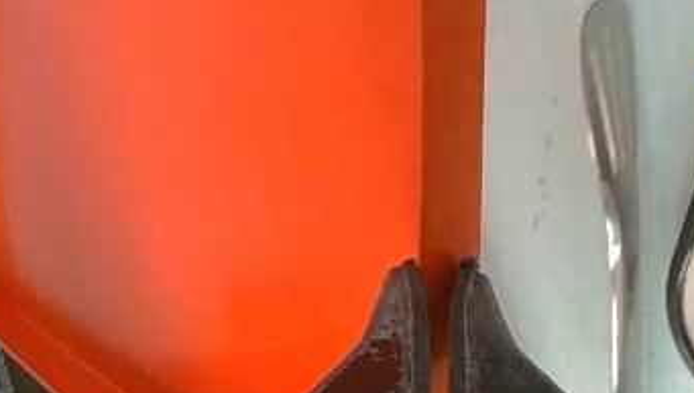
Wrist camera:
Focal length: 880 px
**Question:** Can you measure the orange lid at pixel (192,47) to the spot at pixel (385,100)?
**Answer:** 0.081 meters.

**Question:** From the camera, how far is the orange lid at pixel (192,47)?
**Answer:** 0.232 meters.

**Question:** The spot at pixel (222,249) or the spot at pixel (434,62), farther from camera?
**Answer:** The spot at pixel (222,249).

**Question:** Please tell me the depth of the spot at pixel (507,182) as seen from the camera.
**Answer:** 0.322 meters.

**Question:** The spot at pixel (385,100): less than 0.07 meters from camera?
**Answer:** No.

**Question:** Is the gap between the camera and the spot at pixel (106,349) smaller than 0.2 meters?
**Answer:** No.

